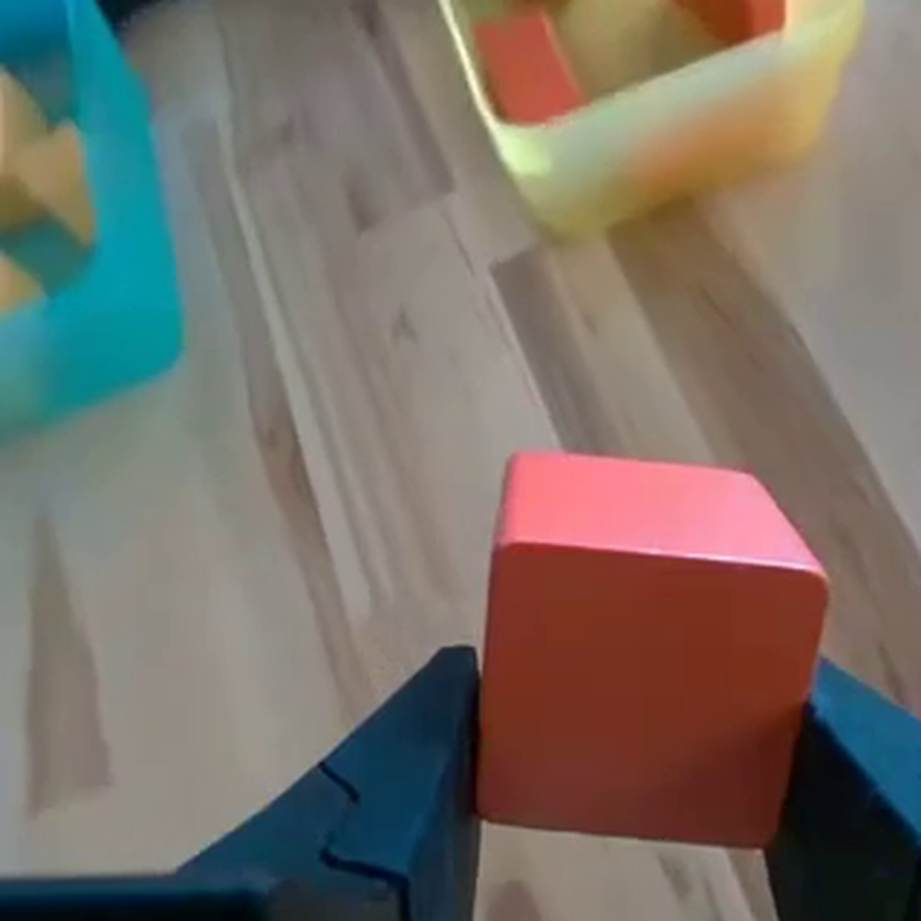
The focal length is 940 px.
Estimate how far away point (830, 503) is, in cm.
29.3
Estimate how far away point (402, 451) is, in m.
0.333
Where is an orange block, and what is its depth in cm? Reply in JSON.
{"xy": [656, 590], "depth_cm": 8.4}
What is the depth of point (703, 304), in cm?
32.7
